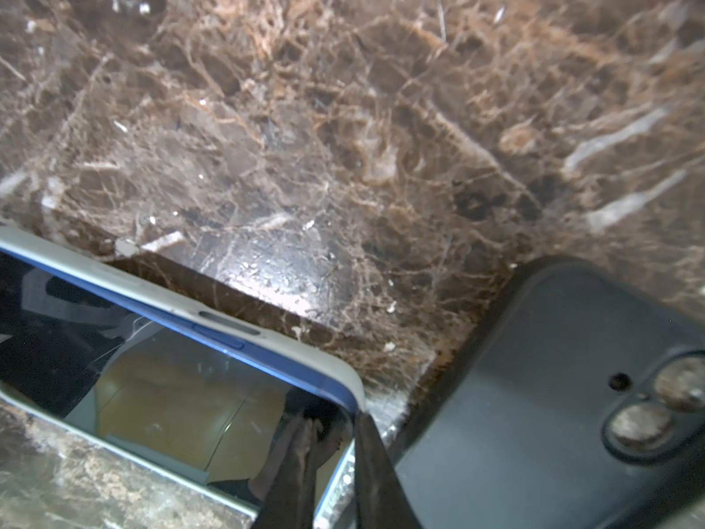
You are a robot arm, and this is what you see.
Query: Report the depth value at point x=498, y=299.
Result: 0.092 meters.
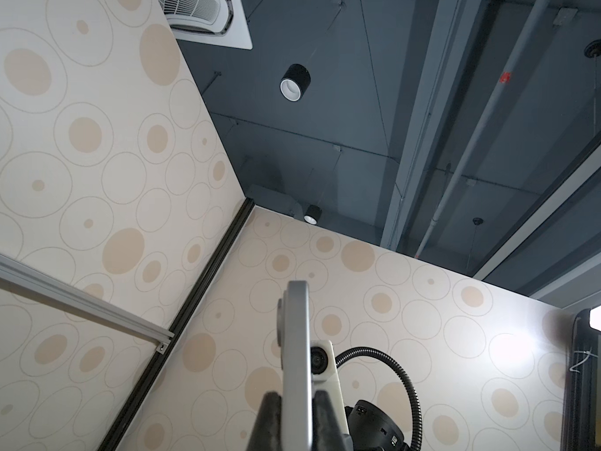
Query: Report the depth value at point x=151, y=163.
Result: 0.669 meters.
